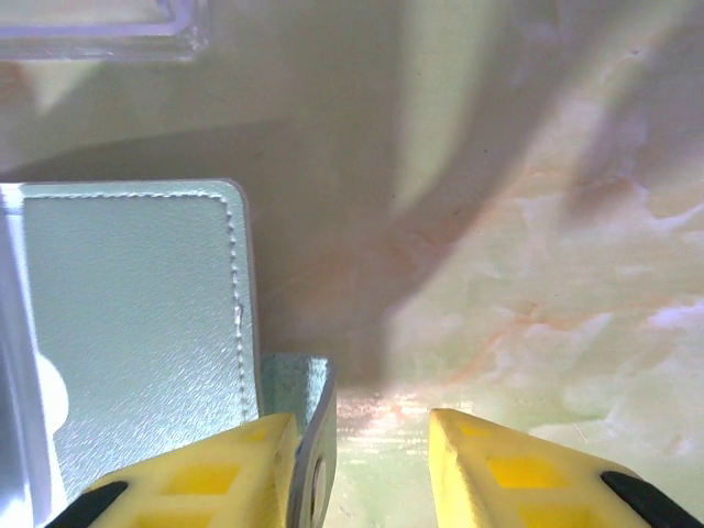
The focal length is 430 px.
Operator: how far away is the surface at 33,372 from the camera in this shot
Roughly is fine. Say it as you would aloud.
Robot: five inches
Operator: Is it more than 4.8 inches from the camera to the surface at 614,74?
Robot: nope
Operator: Find the real distance, not the image one, between the surface at 10,292 and the surface at 614,74. Roughly is fine. Say it as you would aloud.
Robot: six inches
Operator: checking depth order, the surface at 242,462 or the surface at 684,266 nearer the camera?
Robot: the surface at 242,462
